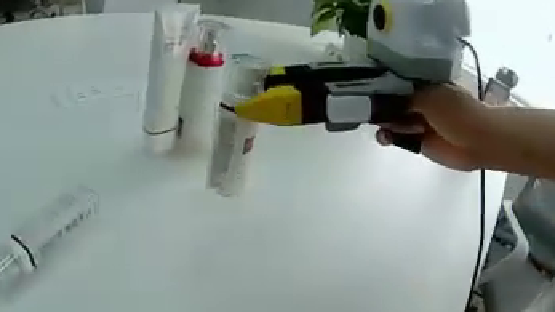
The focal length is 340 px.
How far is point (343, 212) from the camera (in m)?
0.42
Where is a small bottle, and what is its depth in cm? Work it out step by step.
Position in the image: (235, 135)
Endpoints: (216, 121), (257, 129)
Size in pixels = √((257 − 216)² + (129 − 121)²) = 42 px
True size ≈ 3.4 cm
Distance from the camera = focal length × true size / size in pixels = 340 × 3.4 / 42 = 27.5 cm
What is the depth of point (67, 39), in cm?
65.4
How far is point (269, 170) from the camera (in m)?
0.45
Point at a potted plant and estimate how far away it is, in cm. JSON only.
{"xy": [339, 10], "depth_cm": 95.9}
